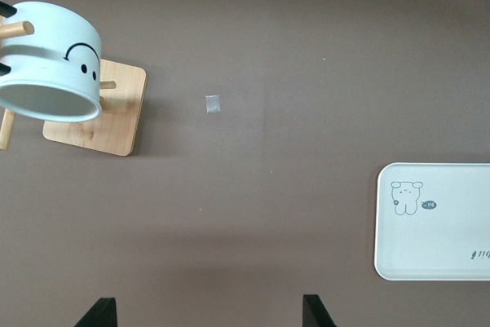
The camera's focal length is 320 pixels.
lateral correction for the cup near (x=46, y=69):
Left
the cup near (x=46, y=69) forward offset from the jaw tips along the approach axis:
0.13 m
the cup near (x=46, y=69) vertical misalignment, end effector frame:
Up by 0.15 m
